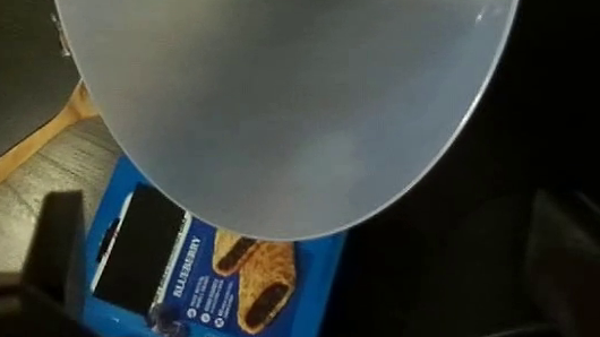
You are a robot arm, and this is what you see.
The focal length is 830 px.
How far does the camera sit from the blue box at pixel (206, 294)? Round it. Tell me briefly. 65 centimetres from the camera.
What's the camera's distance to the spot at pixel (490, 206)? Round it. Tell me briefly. 69 centimetres from the camera.
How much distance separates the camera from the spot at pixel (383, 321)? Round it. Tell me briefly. Roughly 76 centimetres.
